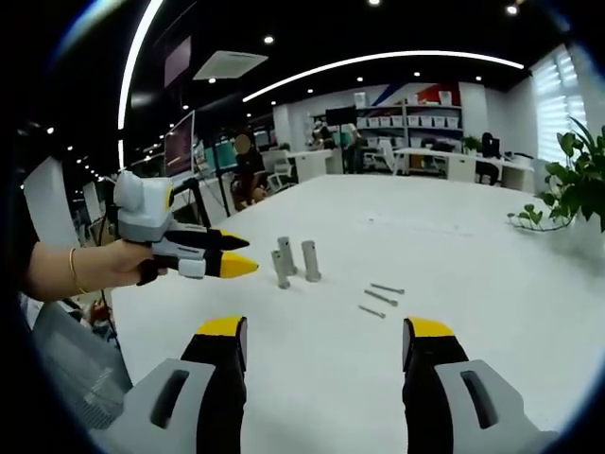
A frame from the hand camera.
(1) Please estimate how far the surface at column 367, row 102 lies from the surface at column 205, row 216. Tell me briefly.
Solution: Just about 18.4 feet.
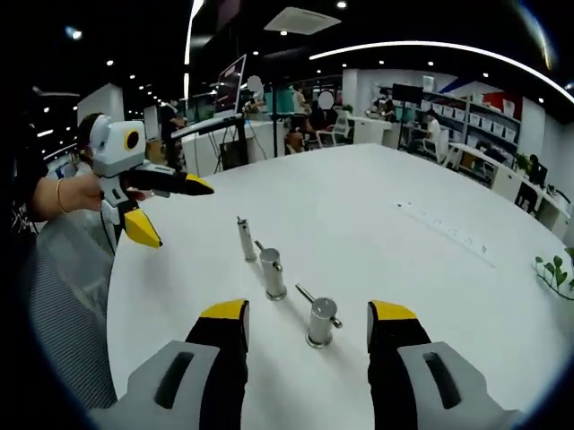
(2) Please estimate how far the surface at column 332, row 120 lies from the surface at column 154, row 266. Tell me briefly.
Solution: Just about 8.7 feet.
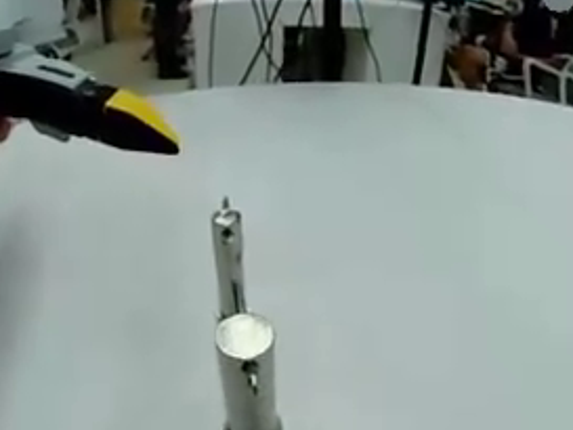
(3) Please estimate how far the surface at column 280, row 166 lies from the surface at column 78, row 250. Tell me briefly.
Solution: Just about 0.6 feet.
